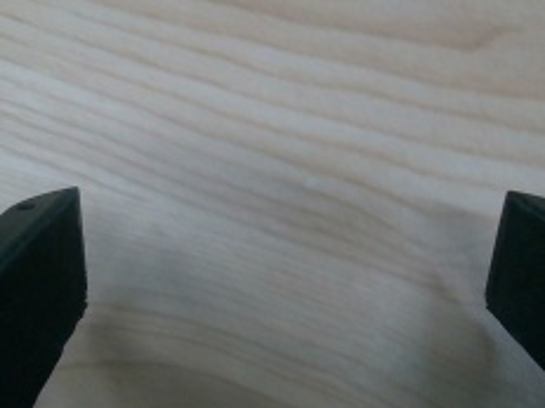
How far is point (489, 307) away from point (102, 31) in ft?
0.397

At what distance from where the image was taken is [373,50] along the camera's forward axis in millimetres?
142

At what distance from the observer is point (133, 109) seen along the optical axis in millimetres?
129

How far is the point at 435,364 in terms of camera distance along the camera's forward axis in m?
0.104

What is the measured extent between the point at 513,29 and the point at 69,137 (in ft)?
0.409

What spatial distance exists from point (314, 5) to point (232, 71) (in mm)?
35

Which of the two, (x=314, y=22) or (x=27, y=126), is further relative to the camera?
(x=314, y=22)

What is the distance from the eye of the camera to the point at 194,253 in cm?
11.2

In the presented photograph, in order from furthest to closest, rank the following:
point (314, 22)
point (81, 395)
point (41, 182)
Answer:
point (314, 22) → point (41, 182) → point (81, 395)

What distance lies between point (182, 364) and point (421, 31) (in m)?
0.110

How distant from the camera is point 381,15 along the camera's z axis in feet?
0.488

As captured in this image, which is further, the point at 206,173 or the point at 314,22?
the point at 314,22

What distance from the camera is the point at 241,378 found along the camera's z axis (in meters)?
0.101

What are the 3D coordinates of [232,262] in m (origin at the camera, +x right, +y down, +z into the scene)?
(-0.009, 0.013, 0.112)

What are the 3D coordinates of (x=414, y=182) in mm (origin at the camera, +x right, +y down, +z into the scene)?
(33, -5, 123)

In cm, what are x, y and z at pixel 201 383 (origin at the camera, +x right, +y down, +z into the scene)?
(-1.4, 3.5, 10.0)

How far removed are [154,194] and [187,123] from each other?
2.1 centimetres

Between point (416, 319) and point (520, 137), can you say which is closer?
point (416, 319)

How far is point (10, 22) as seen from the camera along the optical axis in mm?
142

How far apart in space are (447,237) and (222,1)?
9.1cm

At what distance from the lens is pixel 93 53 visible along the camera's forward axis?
0.138 meters

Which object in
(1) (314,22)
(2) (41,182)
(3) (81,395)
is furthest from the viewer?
(1) (314,22)

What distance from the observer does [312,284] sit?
110 millimetres
